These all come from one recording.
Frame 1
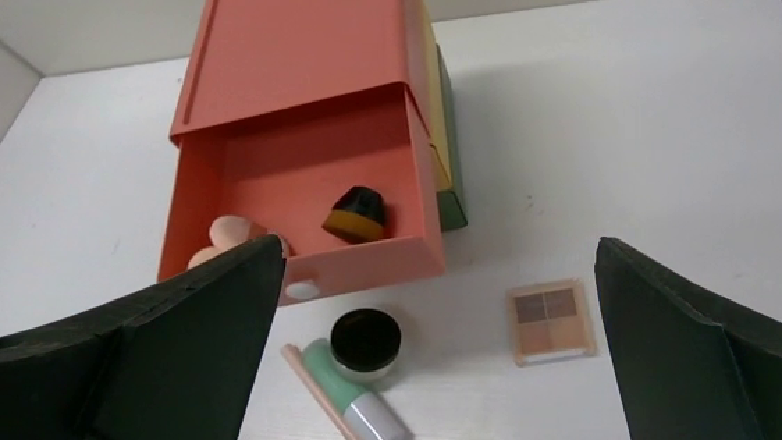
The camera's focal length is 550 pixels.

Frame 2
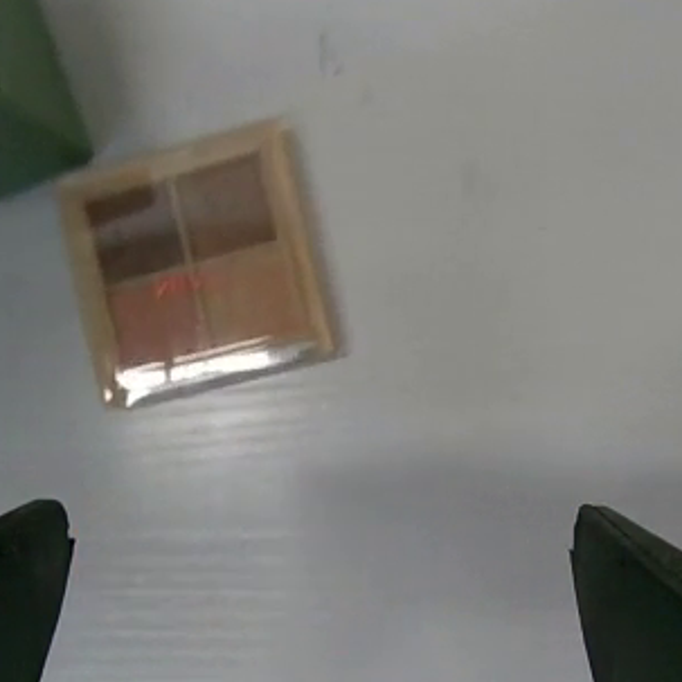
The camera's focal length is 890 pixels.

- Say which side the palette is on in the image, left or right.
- Left.
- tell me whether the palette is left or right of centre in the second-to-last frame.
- Right.
